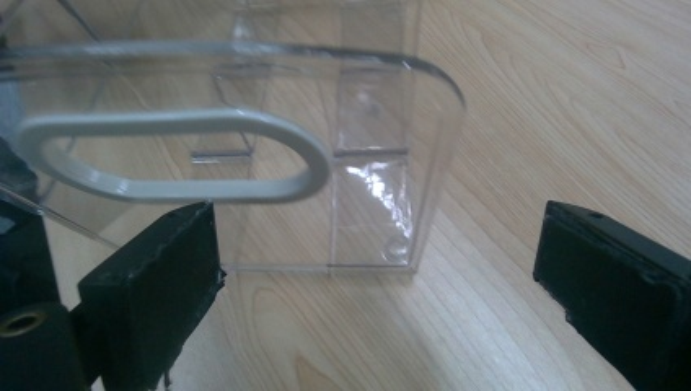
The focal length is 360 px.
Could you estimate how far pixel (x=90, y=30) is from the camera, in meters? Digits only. 0.322
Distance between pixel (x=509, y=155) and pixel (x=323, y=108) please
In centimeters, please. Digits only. 12.7
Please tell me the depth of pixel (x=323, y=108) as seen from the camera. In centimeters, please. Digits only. 25.0
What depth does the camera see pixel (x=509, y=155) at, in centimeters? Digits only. 21.9
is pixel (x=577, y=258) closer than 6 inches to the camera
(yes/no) yes
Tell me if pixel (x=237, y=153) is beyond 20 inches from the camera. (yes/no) no
